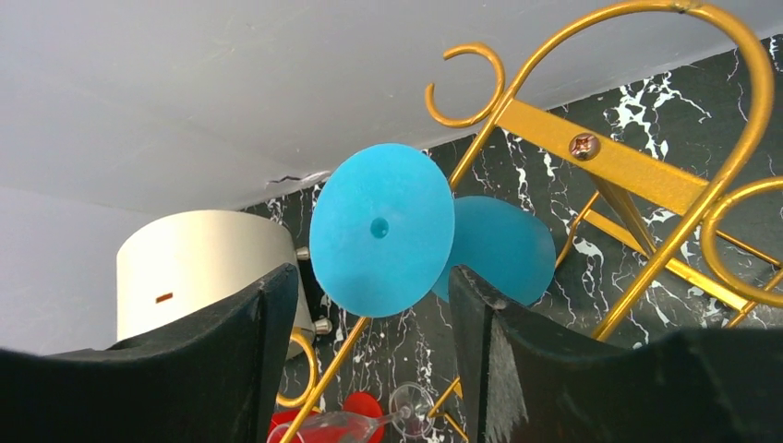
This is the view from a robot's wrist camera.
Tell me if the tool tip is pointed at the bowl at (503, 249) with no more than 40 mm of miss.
No
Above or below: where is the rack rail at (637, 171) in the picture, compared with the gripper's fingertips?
Above
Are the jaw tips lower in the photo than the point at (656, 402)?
No
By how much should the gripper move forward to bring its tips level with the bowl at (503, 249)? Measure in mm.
51
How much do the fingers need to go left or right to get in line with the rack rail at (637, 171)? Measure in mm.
right by 82
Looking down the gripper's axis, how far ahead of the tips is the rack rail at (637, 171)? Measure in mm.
6
